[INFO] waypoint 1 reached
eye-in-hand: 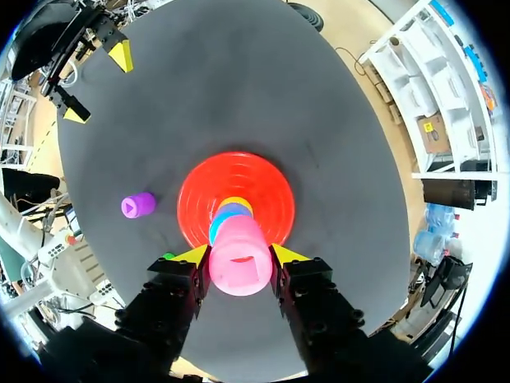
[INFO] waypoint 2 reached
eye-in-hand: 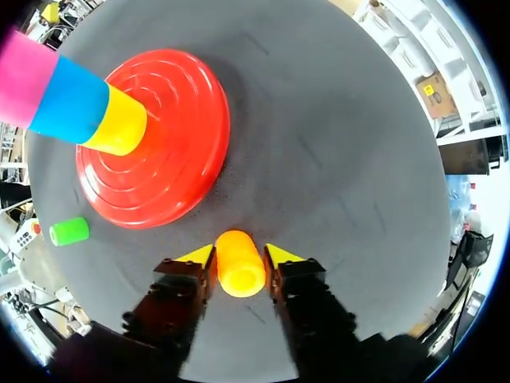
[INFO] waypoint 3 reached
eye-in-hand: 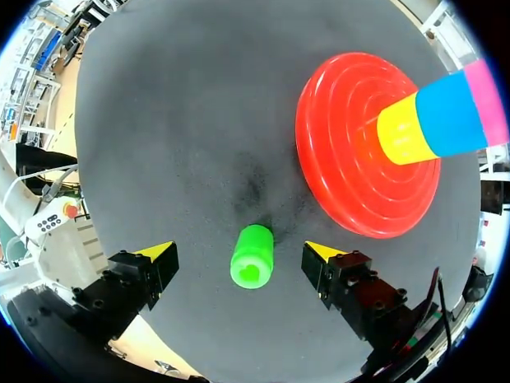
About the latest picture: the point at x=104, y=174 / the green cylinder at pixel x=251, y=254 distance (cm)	19.1
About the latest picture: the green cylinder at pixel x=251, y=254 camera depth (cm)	8.4
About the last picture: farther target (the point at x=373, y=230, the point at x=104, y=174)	point at x=104, y=174
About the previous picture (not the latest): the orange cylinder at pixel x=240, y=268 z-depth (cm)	8.8
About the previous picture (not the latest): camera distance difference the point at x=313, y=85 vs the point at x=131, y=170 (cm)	2.0
